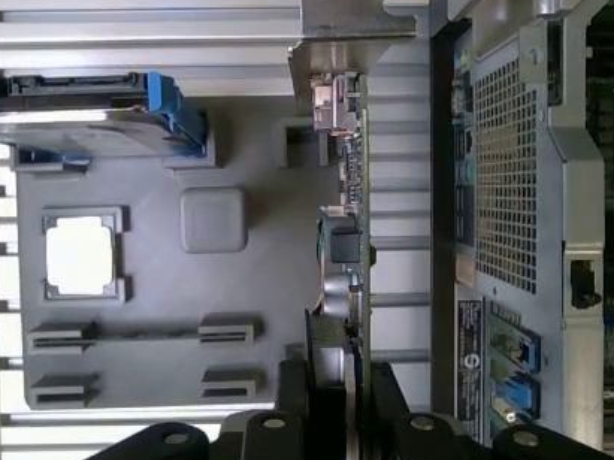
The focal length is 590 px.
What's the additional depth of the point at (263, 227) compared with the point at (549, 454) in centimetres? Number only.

29.4

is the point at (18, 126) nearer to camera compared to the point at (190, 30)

Yes

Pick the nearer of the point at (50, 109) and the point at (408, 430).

point at (408, 430)

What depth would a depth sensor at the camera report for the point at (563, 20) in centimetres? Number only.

24.8

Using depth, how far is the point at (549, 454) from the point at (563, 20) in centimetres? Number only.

20.4

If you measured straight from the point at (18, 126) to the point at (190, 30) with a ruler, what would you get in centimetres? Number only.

16.9

